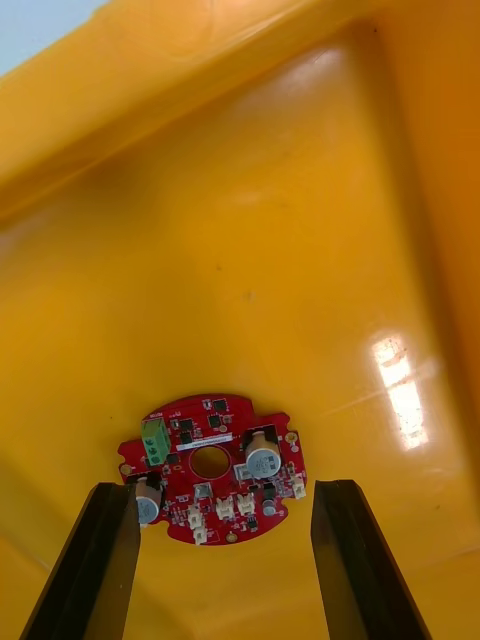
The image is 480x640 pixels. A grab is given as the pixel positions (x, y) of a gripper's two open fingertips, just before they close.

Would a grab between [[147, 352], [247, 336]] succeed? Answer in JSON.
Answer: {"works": false, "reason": "misses"}

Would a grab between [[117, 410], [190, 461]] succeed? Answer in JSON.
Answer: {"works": true}

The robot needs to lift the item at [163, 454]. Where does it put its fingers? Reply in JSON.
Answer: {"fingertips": [[125, 445], [188, 429]]}

